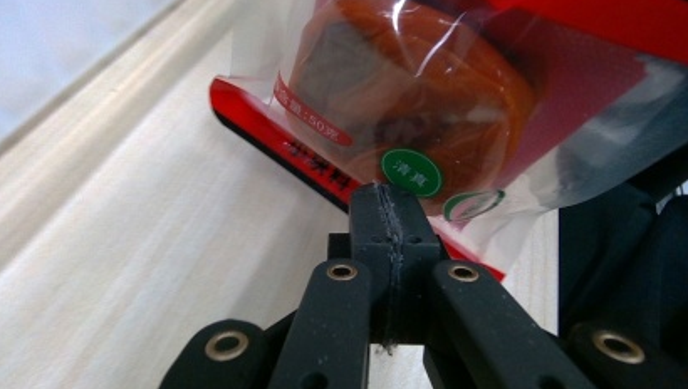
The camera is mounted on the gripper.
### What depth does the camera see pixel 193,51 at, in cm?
17.6 cm.

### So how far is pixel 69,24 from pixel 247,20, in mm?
80 mm.

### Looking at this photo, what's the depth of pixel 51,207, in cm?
12.7 cm.

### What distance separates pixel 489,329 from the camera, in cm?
5.3 cm.

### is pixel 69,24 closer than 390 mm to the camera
Yes.

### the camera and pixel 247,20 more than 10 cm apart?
Yes.

